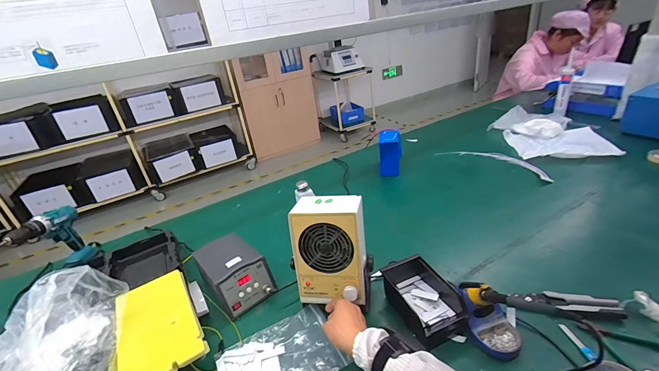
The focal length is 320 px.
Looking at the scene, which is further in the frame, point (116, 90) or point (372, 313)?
point (116, 90)

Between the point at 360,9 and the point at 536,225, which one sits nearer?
the point at 360,9

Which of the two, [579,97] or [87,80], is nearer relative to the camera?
[579,97]

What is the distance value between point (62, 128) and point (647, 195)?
3082 millimetres

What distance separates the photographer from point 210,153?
2.640m

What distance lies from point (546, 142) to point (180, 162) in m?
2.423

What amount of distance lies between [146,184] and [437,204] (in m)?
2.338

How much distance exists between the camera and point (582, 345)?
0.563 metres

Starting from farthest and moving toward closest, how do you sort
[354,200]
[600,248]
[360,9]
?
[600,248] → [354,200] → [360,9]

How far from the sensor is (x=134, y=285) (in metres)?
0.807

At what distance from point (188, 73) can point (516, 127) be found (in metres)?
2.315

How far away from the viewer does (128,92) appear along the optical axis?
7.707ft

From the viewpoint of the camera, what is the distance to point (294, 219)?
62.2cm

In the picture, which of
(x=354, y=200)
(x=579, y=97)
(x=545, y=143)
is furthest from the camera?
(x=579, y=97)

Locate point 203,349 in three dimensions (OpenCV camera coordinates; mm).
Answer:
(-226, 294, 568)

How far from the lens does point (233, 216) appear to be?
45.17 inches

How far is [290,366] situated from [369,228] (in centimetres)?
46.2

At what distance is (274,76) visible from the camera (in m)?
2.753

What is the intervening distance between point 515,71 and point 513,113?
0.703 meters

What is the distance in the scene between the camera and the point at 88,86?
2.221 m

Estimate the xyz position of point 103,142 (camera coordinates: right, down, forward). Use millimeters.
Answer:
(-1679, -316, 2345)

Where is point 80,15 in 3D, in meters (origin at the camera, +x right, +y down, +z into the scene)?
(-0.319, -0.218, 0.405)

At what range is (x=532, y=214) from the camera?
919 millimetres
